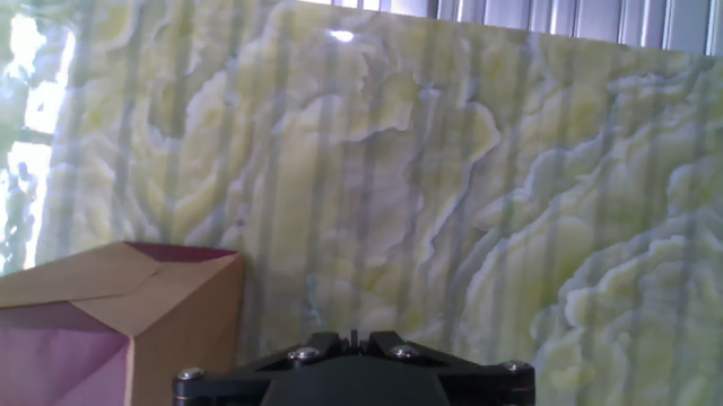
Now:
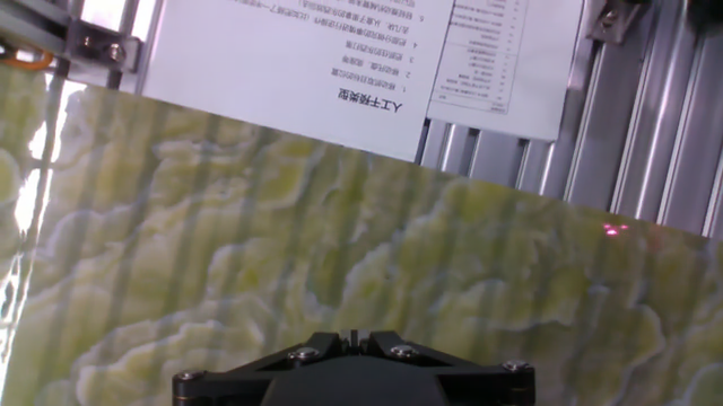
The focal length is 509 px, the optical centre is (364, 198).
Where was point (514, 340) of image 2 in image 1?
[356, 149]
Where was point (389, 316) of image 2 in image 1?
[233, 141]
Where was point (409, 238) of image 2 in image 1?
[243, 64]
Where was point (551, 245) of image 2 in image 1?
[380, 56]
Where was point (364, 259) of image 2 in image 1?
[202, 89]
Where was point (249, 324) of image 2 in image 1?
[99, 163]
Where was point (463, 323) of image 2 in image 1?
[306, 139]
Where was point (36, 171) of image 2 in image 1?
out of view
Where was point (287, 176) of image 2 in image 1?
[117, 17]
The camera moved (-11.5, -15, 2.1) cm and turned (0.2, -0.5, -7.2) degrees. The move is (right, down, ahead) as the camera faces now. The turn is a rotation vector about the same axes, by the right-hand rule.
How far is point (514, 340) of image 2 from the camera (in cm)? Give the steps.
In image 1: (356, 149)
Lens distortion: small
With the camera's turn undone = (356, 149) rotated by (-0.2, 0.5, 7.2) degrees = (367, 150)
Disparity in y = 150 - 340 = -190 px
Pixels from centre = 150 - 198 = -48 px
Depth = (focal length · move down - pixels from centre · move ahead) / disparity = (509 · (-15) - (-48) · 2.1) / (-190) = (-7635 - (-100.8)) / (-190) = -7534.2 / (-190) = 39.7 cm
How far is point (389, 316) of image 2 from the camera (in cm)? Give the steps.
In image 1: (233, 141)
Lens distortion: small
With the camera's turn undone = (233, 141) rotated by (-0.2, 0.5, 7.2) degrees = (246, 127)
Disparity in y = 127 - 316 = -189 px
Pixels from centre = 127 - 198 = -71 px
Depth = (focal length · move down - pixels from centre · move ahead) / disparity = (509 · (-15) - (-71) · 2.1) / (-189) = (-7635 - (-149.1)) / (-189) = -7485.9 / (-189) = 39.6 cm
